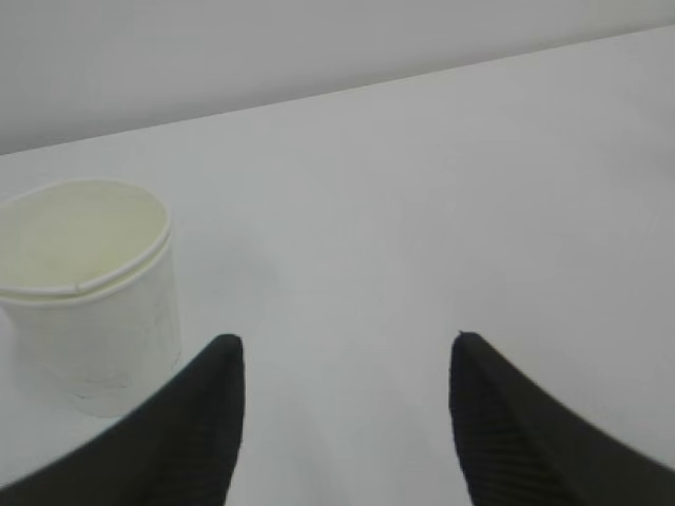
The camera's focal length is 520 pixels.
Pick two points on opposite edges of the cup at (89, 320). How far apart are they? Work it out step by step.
Physical size ≈ 10.1 cm
Edge pixels: (78, 180), (97, 414)
Apparent size = √((97 - 78)² + (414 - 180)²) = 235 px
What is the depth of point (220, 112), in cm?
50.0
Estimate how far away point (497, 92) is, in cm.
50.3
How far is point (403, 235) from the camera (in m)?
0.328
